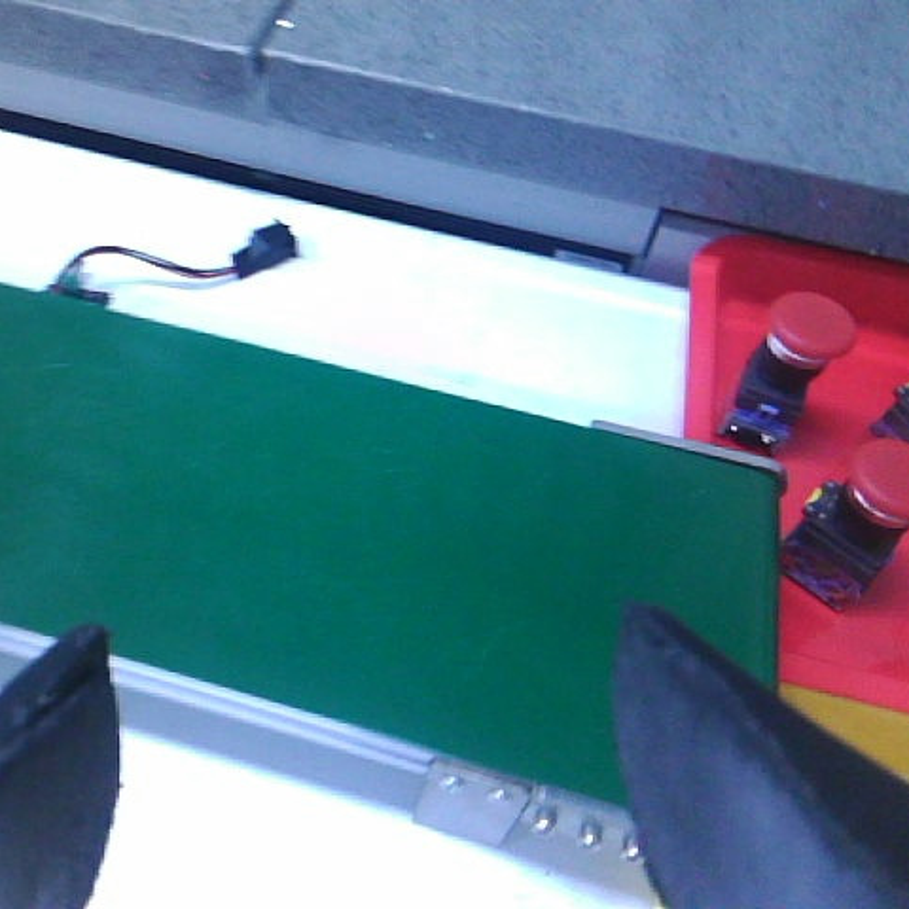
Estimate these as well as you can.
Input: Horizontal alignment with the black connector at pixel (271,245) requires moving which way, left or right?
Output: Left.
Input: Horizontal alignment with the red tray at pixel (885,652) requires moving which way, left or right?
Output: Right.
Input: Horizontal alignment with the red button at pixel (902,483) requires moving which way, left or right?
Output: Right.
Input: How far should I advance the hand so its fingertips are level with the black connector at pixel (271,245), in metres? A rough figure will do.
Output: 0.42 m.
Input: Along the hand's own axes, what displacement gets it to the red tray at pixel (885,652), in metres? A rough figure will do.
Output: Right: 0.22 m / down: 0.16 m / forward: 0.25 m.
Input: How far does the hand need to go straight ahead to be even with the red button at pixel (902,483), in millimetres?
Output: 239 mm.
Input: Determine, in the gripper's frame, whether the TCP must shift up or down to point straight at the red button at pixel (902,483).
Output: Down.
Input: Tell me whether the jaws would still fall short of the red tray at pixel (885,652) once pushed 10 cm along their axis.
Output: Yes.
